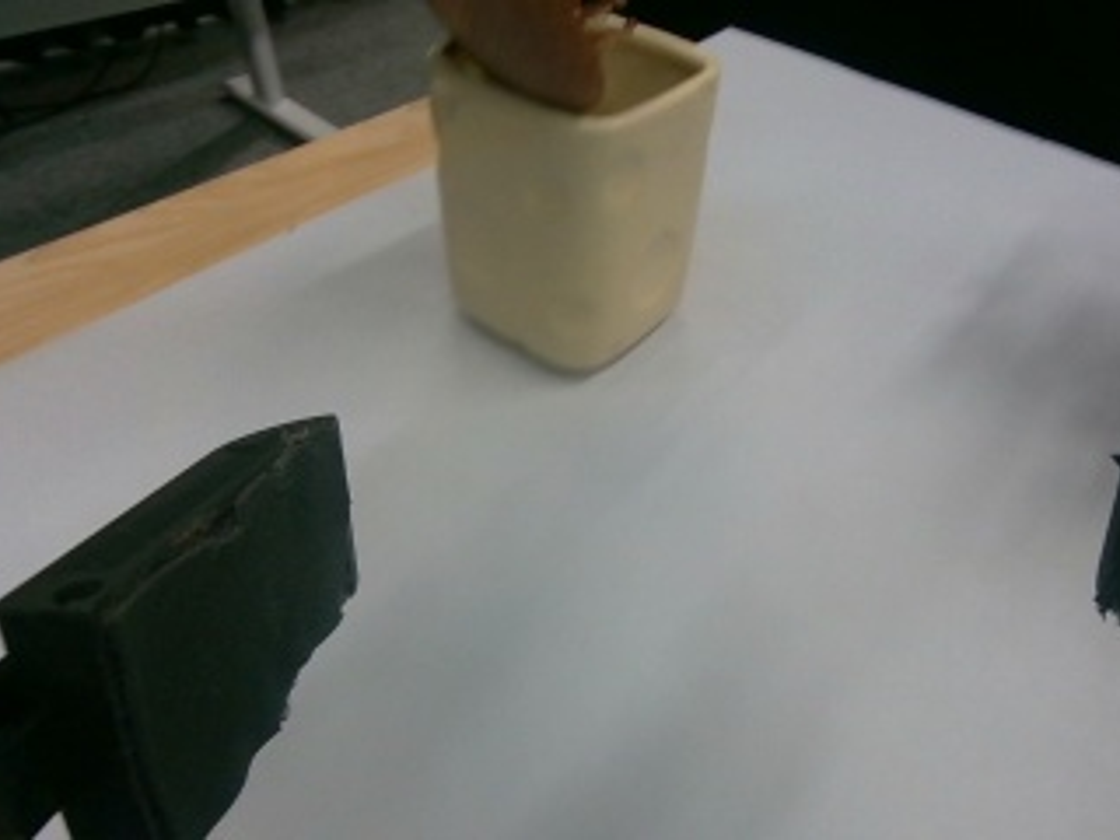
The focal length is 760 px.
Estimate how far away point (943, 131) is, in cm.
50.8
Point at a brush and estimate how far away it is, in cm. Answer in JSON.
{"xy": [533, 47], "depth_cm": 21.6}
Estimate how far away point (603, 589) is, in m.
0.24
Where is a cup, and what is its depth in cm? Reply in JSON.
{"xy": [572, 194], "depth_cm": 24.6}
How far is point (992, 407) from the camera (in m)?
0.32
